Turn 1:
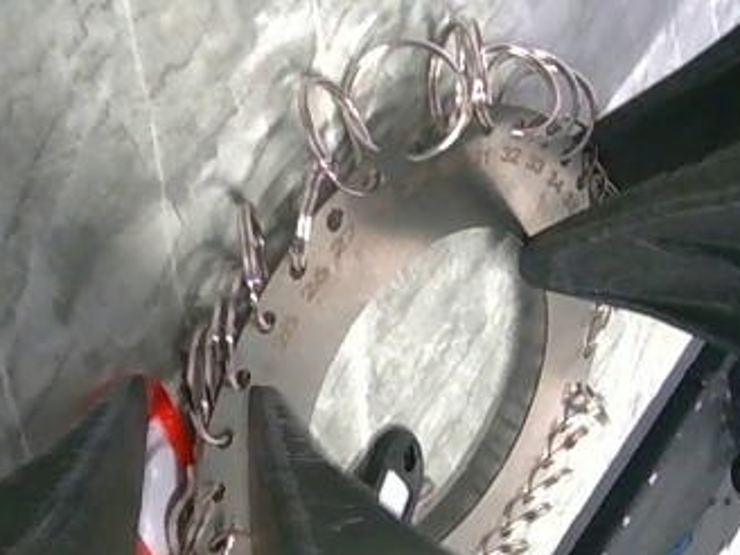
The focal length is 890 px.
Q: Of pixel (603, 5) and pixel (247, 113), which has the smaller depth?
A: Pixel (247, 113).
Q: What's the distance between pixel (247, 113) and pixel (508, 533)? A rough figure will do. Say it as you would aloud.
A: Seventeen centimetres.
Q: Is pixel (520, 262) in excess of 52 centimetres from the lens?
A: No.
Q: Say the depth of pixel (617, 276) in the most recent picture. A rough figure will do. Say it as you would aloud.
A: Twenty-one centimetres.
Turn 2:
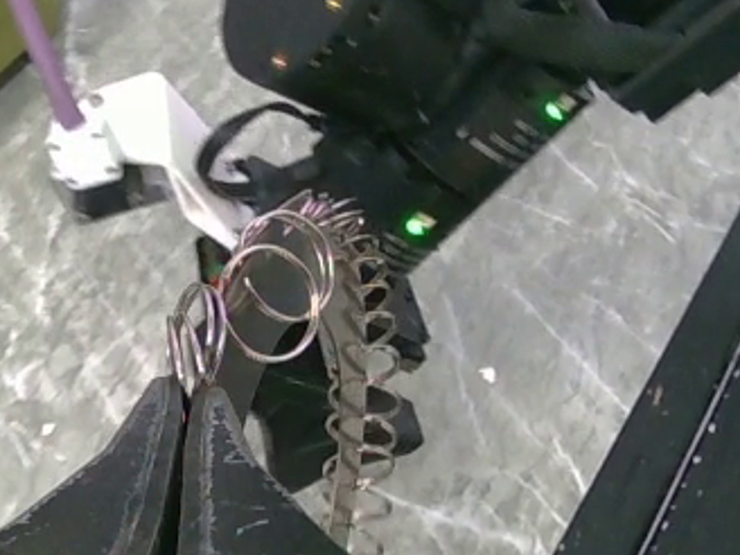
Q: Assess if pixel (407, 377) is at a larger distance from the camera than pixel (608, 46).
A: Yes.
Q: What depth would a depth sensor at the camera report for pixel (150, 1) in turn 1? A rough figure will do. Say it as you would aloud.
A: Thirteen centimetres.
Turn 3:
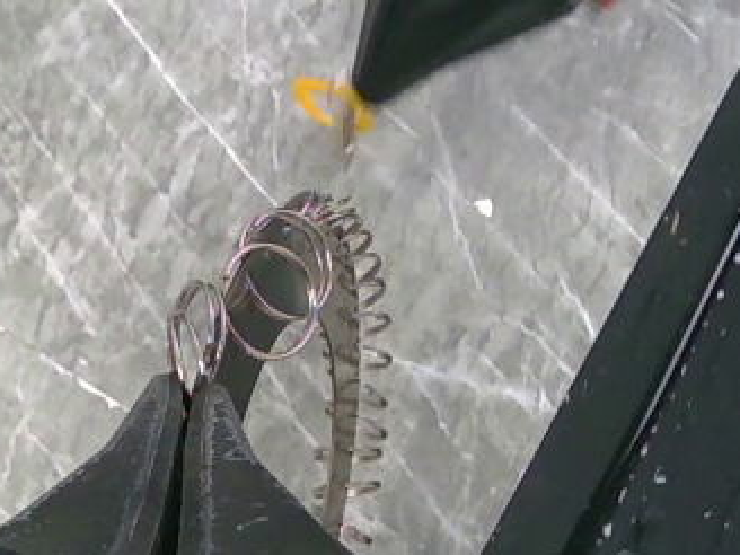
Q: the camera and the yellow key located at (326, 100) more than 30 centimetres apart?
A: Yes.
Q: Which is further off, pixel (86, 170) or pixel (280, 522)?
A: Pixel (86, 170).
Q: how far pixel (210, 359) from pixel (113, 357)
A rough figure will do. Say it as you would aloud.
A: Twenty-six centimetres.
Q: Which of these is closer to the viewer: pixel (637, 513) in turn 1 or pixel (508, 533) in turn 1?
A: Pixel (508, 533) in turn 1.
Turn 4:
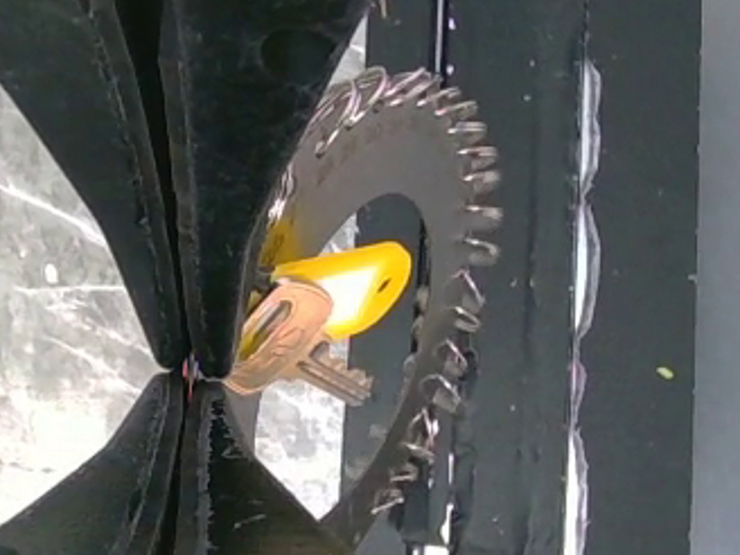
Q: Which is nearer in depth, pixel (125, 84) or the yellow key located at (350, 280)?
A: Pixel (125, 84).
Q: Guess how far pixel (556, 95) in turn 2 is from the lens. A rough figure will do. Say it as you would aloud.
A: Twenty-eight centimetres.
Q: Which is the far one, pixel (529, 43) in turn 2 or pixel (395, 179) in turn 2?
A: Pixel (395, 179) in turn 2.
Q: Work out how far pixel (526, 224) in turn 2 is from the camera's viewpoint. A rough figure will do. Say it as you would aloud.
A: Fifty-six centimetres.
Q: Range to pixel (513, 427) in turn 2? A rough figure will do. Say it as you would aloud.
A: Forty-nine centimetres.
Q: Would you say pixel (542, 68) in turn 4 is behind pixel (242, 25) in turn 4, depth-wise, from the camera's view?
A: Yes.
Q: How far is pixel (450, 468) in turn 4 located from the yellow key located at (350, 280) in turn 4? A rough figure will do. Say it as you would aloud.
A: Twenty-five centimetres.
